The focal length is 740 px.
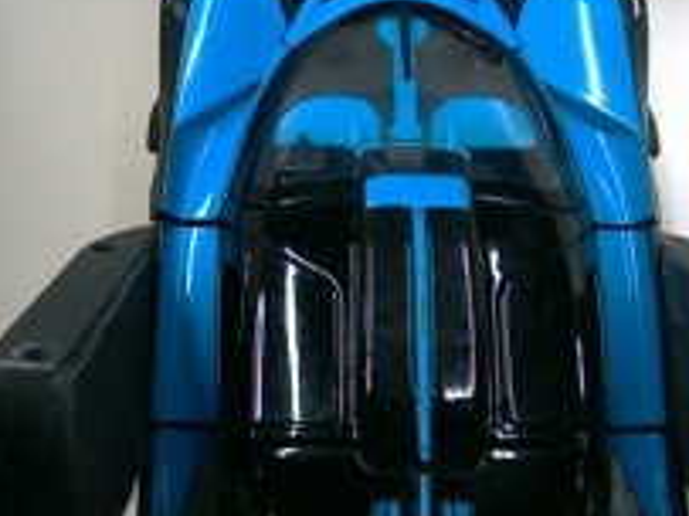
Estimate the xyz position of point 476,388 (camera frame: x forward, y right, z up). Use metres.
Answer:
(0.080, 0.014, -0.014)

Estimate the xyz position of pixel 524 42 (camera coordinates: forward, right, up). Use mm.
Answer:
(90, 22, 27)

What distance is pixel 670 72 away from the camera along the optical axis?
19.8 cm

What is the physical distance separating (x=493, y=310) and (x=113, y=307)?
1.63 inches

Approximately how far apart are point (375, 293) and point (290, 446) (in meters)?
0.019

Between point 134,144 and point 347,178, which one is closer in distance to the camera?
point 347,178

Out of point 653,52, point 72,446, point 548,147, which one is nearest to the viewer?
point 72,446

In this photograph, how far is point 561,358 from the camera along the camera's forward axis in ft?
0.275

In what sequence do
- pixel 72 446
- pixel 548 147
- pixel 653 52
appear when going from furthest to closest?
pixel 653 52
pixel 548 147
pixel 72 446

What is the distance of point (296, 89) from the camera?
8.8 centimetres

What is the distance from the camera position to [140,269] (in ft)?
0.276

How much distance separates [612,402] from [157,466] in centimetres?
5.1

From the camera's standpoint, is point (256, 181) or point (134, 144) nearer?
point (256, 181)

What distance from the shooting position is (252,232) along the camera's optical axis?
0.085 m

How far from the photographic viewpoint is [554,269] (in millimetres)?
85

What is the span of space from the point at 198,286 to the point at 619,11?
0.204ft

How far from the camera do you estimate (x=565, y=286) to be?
85 millimetres

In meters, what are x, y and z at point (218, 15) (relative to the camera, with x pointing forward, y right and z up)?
(0.089, -0.016, 0.030)

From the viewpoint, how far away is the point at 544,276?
8.5 centimetres

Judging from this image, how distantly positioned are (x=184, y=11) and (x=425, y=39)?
0.030 meters

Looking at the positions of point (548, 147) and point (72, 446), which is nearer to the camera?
point (72, 446)

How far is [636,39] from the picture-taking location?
9.3 cm
